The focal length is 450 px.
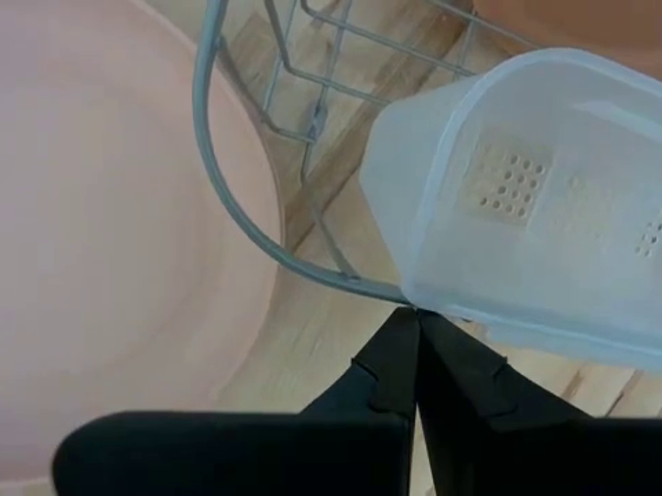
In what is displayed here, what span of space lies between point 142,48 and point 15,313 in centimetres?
13.2

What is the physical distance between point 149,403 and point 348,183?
0.149 metres

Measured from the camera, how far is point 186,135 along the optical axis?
0.214 meters

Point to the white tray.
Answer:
[617,234]

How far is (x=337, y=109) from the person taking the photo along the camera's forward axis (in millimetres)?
229

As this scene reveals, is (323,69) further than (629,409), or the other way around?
(629,409)

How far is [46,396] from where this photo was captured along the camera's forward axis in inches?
8.74

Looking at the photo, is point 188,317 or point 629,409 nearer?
point 188,317

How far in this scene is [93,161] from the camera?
0.210 meters

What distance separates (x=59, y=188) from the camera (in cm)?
21.0

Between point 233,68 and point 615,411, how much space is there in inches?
13.11

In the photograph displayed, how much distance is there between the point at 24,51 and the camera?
0.200m

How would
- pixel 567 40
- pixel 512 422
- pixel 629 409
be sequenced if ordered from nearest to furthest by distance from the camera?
pixel 512 422
pixel 567 40
pixel 629 409

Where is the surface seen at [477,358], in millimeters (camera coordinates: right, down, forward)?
(25, 19, 74)

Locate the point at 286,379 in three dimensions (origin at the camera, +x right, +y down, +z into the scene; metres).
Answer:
(-0.024, 0.072, 0.246)

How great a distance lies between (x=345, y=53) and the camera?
0.226m

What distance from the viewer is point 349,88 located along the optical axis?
0.748 ft

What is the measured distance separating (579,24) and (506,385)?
0.254m
